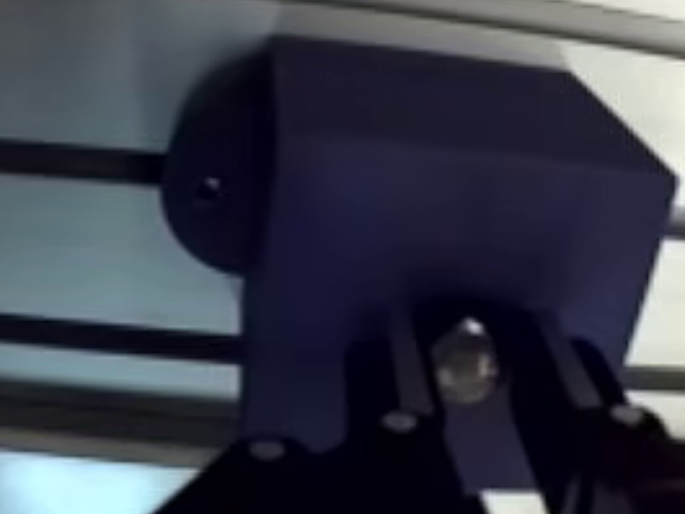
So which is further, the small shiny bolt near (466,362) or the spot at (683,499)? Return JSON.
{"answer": "small shiny bolt near (466,362)"}
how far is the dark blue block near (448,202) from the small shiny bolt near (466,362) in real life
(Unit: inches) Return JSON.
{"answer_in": 1.1}
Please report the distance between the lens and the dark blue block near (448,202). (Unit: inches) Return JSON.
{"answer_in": 6.8}
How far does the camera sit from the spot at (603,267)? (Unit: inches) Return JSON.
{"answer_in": 7.1}
